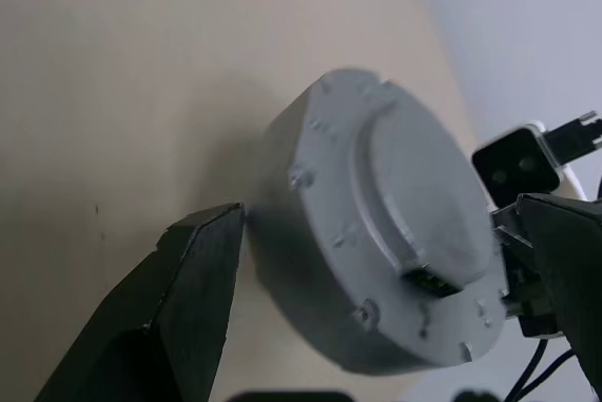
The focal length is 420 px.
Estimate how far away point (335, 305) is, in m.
0.080
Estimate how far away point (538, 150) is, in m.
0.226
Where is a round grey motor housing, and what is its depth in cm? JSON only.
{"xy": [375, 252], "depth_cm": 8.7}
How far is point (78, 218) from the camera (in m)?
0.111
